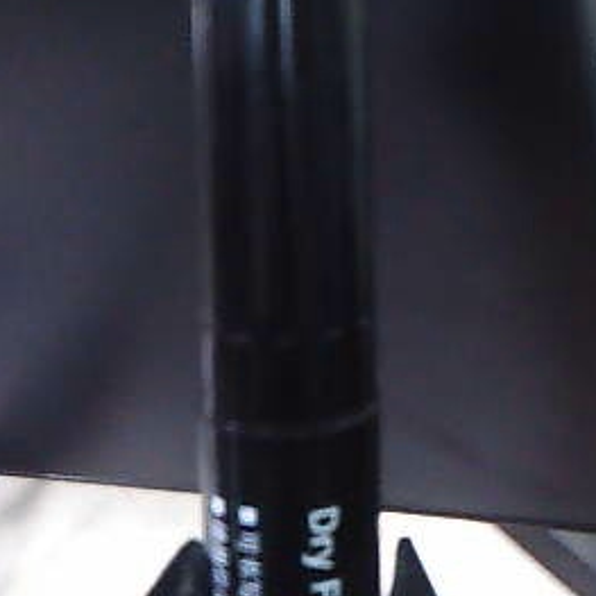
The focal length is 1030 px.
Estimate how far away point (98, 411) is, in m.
0.21
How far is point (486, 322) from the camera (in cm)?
16.3
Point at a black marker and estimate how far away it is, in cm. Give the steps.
Pixel: (282, 300)
Edge pixels: (203, 341), (373, 336)
Span in the image = √((373 − 203)² + (341 − 336)²) = 170 px
True span ≈ 1.4 cm
Distance from the camera = focal length × true span / span in the image = 1030 × 1.4 / 170 = 8.5 cm
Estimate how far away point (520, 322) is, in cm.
16.1
